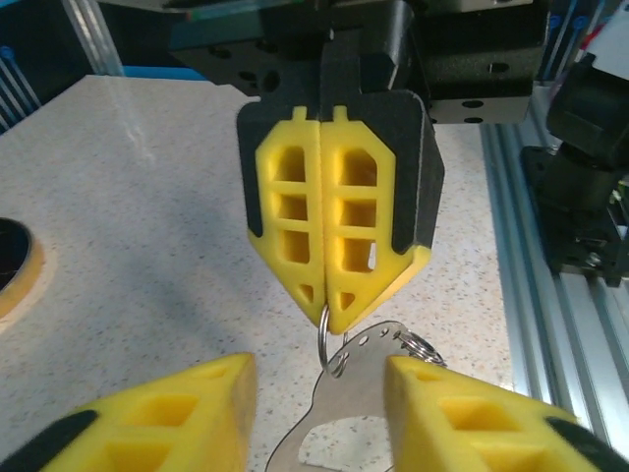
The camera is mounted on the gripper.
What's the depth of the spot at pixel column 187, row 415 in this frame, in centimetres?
It's 7.3 cm away.
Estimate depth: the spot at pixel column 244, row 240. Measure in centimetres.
Maybe 40.2 cm.
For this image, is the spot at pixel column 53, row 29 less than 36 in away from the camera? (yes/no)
Yes.
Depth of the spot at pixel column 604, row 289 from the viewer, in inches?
13.3 in from the camera.
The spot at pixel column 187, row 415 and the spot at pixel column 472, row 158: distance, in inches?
That's roughly 19.0 in.
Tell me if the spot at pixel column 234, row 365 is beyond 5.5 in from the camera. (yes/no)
No.
